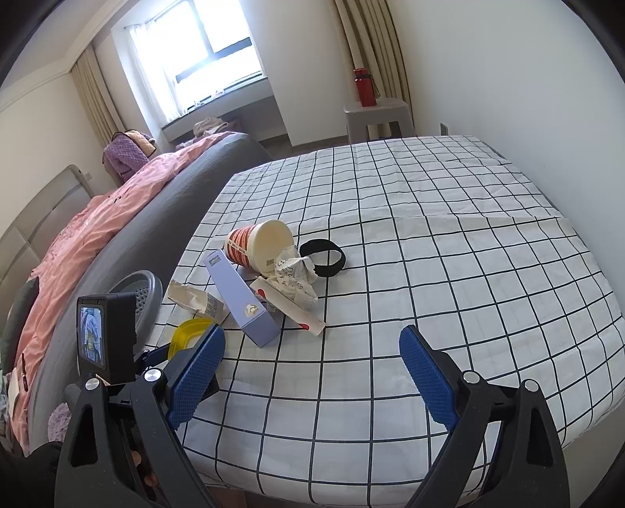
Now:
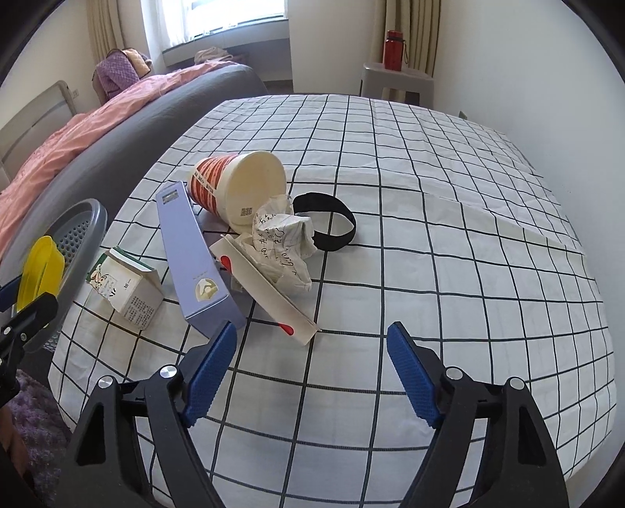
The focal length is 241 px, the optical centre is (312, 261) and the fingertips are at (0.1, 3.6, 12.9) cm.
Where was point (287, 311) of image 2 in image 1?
[303, 316]
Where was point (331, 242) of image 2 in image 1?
[326, 270]
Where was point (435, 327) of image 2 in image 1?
[409, 310]
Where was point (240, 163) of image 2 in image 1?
[259, 230]
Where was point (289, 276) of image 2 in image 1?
[301, 294]
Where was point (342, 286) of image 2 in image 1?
[340, 297]
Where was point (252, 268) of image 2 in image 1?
[278, 293]
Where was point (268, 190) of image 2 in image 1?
[280, 245]
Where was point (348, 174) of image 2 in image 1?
[337, 220]
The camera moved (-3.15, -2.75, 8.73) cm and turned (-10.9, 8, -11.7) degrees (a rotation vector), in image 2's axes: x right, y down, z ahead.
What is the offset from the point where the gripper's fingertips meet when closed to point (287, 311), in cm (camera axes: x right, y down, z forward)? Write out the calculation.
Same point in image 1: (303, 316)
Lens distortion: small
Without the rotation = (303, 316) rotated by (10.9, -8, 11.7) degrees = (263, 264)
Disparity in y = 264 - 311 = -47 px
Pixels from centre = 264 - 261 = 3 px
Depth = (focal length · move down - pixels from centre · move ahead) / disparity = (241 · (-2.75) - 3 · 8.73) / (-47) = (-662.75 - 26.19) / (-47) = -688.94 / (-47) = 14.7 cm
Right of the camera = (x - centre x) · depth / focal length = (287 - 312) · 14.7 / 241 = -1.5 cm
Down from the camera = (y - centre y) · depth / focal length = (311 - 261) · 14.7 / 241 = 3.0 cm
Offset = (right, down, depth) - fingertips = (-1.5, 3.0, 14.7) - (0.1, 3.6, 12.9) = (-1.6, -0.6, 1.8) cm
Would closing now pinch that exact spot? no
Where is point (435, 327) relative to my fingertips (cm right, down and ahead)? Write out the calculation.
Same point in image 1: (409, 310)
Lens distortion: too large to triangulate
Estimated depth ≈ 15.4 cm
Right of the camera ≈ 8.9 cm
Down from the camera ≈ 4.7 cm
Offset = (right, down, depth) - fingertips = (8.9, 4.7, 15.4) - (0.1, 3.6, 12.9) = (8.8, 1.1, 2.5) cm
Would closing now pinch that exact spot? no
